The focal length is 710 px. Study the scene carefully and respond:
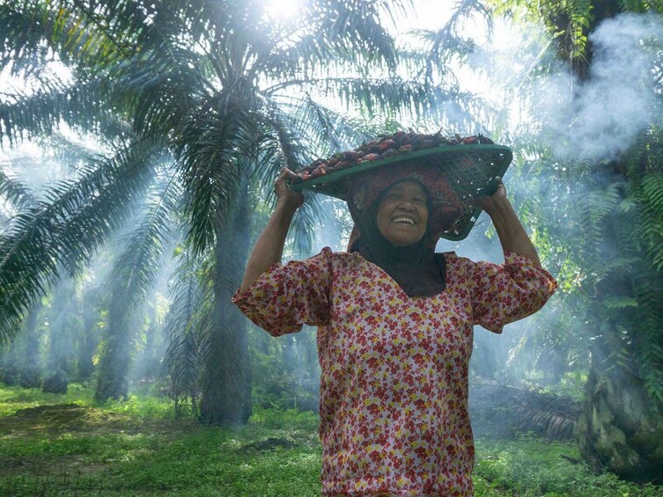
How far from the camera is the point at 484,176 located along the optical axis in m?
2.72

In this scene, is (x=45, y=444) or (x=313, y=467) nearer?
(x=313, y=467)

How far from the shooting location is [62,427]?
13241mm

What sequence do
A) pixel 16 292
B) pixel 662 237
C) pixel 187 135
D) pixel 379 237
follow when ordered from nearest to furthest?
pixel 379 237, pixel 662 237, pixel 187 135, pixel 16 292

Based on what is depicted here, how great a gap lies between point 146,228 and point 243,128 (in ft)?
17.4

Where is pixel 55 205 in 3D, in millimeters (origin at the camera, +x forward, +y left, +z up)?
(10298, 3954, 620)

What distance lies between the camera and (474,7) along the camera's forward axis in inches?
380

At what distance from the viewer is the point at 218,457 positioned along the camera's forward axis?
9306 mm

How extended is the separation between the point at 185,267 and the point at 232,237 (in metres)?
1.68

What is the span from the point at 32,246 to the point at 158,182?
320 centimetres

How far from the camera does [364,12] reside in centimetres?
818

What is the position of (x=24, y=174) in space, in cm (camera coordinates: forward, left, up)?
(2361, 1009, 243)

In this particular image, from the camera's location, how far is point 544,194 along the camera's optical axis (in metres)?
7.07

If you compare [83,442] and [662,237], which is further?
[83,442]

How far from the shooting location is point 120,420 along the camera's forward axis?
1453 cm

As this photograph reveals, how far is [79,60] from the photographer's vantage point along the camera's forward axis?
866 cm

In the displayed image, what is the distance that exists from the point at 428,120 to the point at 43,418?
9958 mm

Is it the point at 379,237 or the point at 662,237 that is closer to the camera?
the point at 379,237

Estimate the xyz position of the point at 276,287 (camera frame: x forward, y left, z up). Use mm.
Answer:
(2392, 184, -131)

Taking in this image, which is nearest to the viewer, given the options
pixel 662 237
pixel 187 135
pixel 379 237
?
pixel 379 237

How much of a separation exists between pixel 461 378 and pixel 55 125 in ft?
31.7

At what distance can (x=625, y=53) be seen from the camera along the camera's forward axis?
22.6 ft

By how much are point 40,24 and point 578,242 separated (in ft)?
21.1
